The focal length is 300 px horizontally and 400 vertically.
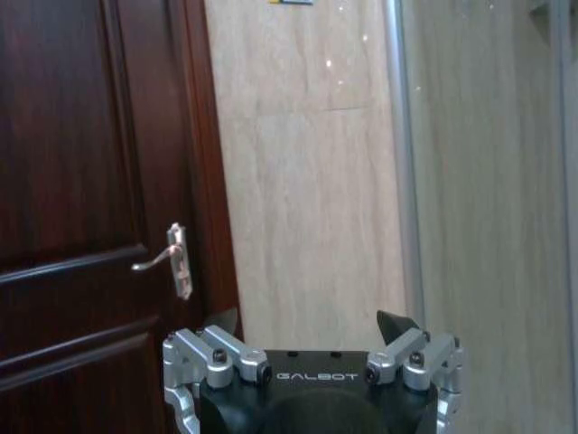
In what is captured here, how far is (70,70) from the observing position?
26.72 inches

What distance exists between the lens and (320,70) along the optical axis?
0.79 meters

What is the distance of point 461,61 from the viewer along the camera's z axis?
703 millimetres

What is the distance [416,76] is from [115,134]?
2.631 feet

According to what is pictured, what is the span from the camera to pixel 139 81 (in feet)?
2.38

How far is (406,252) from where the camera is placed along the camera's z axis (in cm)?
87.1

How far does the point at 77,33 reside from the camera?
26.75 inches

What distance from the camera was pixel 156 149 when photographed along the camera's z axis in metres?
0.74

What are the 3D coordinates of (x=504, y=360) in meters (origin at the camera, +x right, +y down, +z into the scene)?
(0.479, 0.239, 0.664)

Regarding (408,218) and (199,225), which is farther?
(408,218)

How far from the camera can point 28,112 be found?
0.65 metres

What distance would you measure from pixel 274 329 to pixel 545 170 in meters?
0.63

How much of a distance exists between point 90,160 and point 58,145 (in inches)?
2.66

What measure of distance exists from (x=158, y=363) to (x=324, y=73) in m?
0.72

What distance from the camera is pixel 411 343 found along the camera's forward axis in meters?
0.14

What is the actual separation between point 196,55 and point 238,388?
661mm

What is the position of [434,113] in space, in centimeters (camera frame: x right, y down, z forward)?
(37.8, -21.3, 78.2)

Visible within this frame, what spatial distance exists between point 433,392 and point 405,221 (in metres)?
0.79

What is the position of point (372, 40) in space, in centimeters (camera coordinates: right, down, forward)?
(22.8, -38.7, 84.3)

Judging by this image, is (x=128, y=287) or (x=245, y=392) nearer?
(x=245, y=392)
